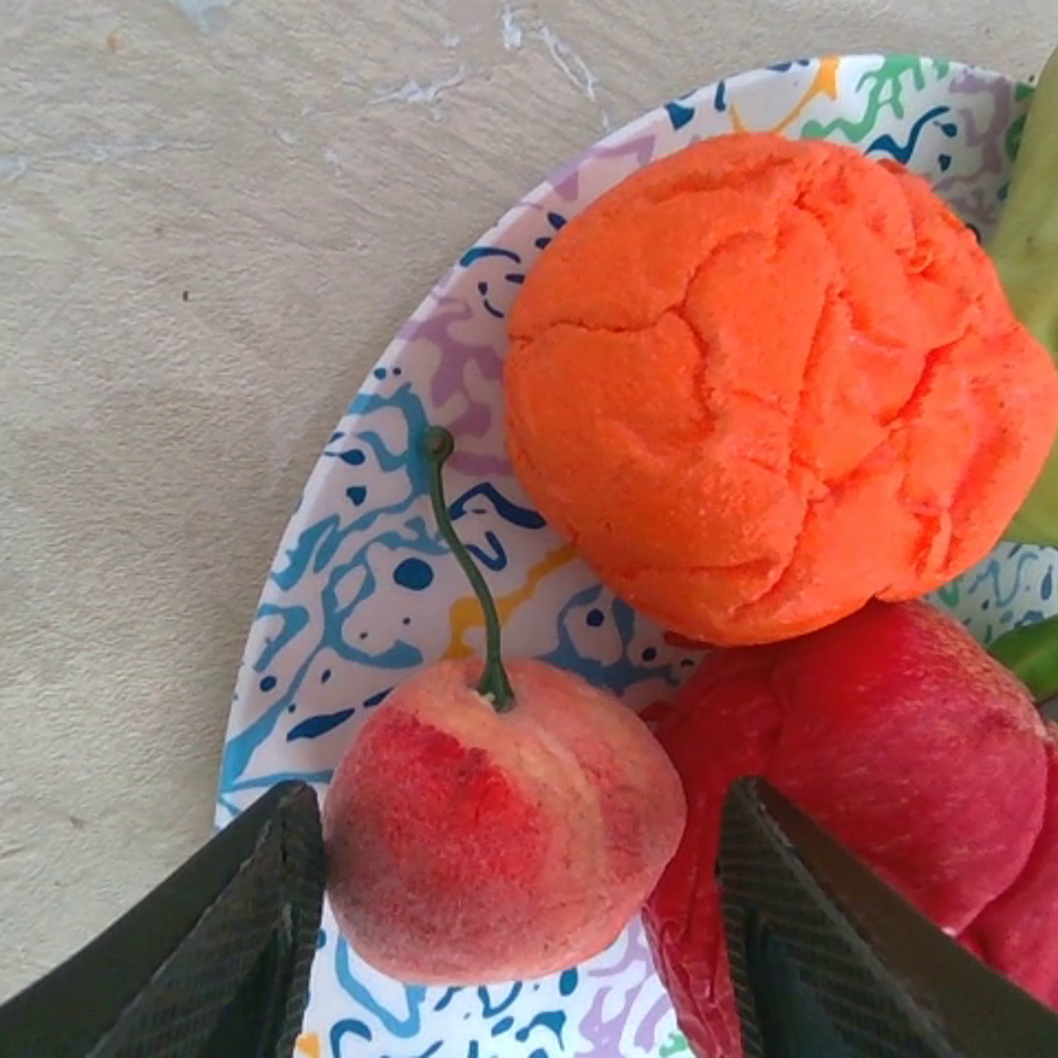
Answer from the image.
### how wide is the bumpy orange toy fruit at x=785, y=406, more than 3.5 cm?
yes

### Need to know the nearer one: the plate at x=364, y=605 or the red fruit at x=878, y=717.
red fruit

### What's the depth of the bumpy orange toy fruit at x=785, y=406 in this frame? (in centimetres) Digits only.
8.3

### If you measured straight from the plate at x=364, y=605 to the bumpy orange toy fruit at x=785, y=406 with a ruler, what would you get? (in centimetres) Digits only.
6.2

